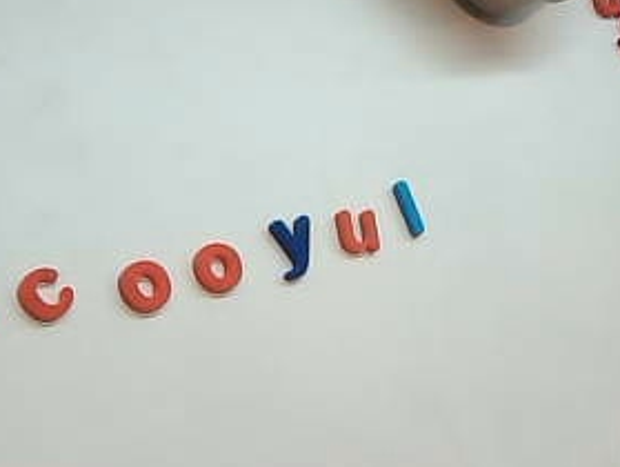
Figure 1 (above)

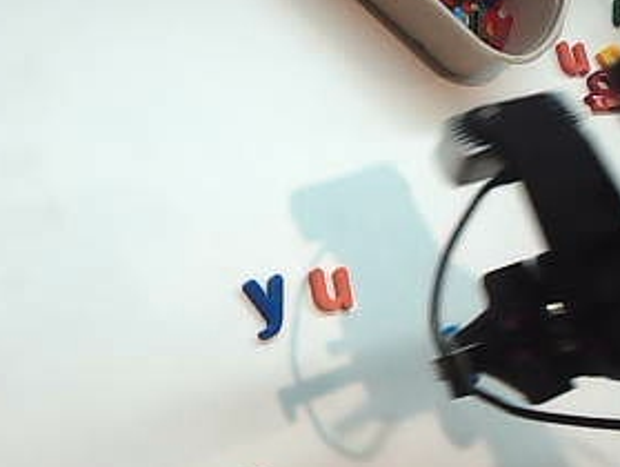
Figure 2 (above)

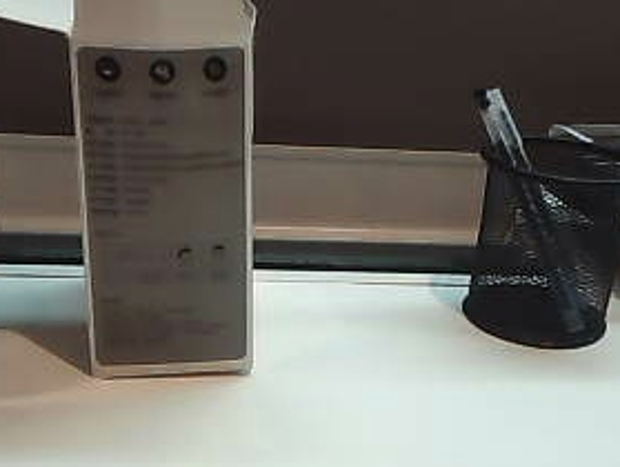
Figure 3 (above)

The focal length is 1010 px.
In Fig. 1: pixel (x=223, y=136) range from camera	20.8 inches.
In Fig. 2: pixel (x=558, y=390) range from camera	16.6 inches.
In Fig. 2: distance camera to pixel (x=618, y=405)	23.9 inches.
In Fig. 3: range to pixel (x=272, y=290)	23.8 inches.
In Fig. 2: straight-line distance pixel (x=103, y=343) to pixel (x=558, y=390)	8.3 inches.
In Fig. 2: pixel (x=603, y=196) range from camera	16.5 inches.
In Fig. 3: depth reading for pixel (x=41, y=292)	22.8 inches.
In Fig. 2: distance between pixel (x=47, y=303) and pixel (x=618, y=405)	13.7 inches.
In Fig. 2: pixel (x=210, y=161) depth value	21.4 inches.
